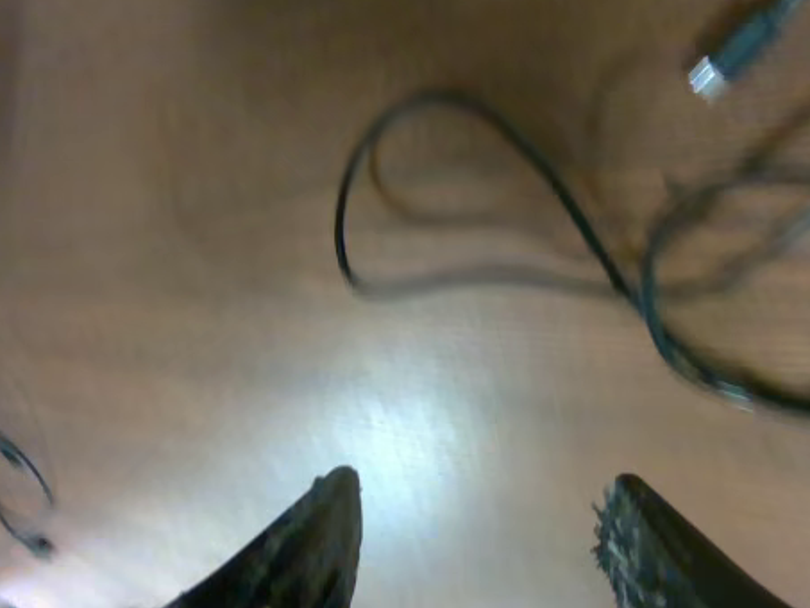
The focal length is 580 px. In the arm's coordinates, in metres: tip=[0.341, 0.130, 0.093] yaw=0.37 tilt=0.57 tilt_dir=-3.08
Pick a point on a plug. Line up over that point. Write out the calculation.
Plug: pixel (710, 74)
Where the gripper would land: (664, 327)
Offset right in the picture: about 0.007 m
Offset up in the picture: about 0.073 m
Picture right, in the arm's axes = (cos(yaw), sin(yaw)) = (cos(0.37), sin(0.37)) = (0.932, 0.362)
Picture up, in the arm's axes = (-sin(yaw), cos(yaw)) = (-0.362, 0.932)
Move = offset right * picture right + offset up * picture up = 0.007 * (0.932, 0.362) + 0.073 * (-0.362, 0.932) = (-0.020, 0.071) m
Goal = tip + move = (0.341, 0.130) + (-0.020, 0.071) = (0.321, 0.201) m
Distance to move = sqrt((-0.020)^2 + 0.071^2) = 0.074 m
Lined up already (within 0.02 m)? 0.074 >= 0.02, so no
